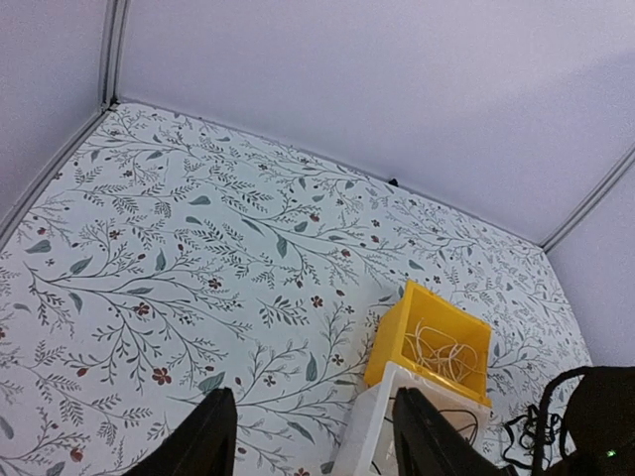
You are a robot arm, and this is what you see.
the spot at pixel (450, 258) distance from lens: 597 millimeters.
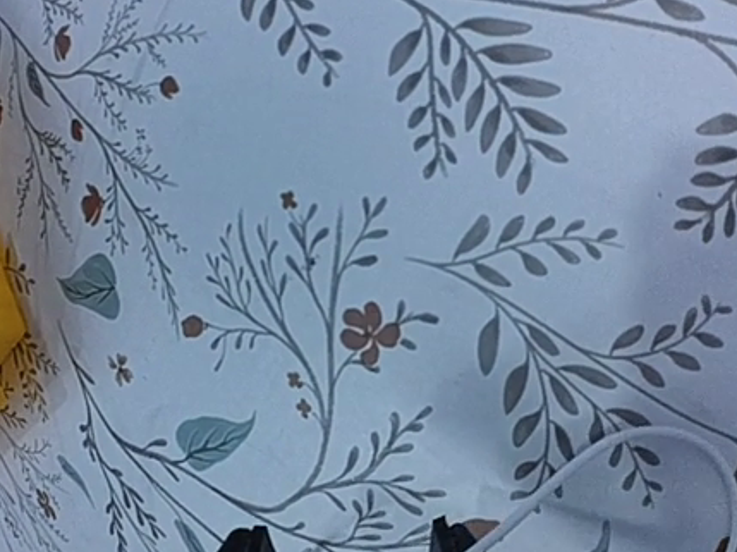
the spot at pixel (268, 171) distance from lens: 125 millimeters.
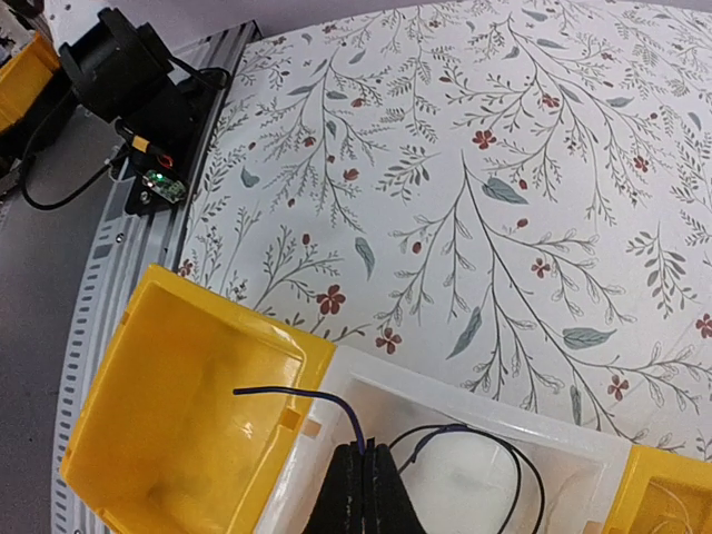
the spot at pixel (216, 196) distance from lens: 306 millimeters.
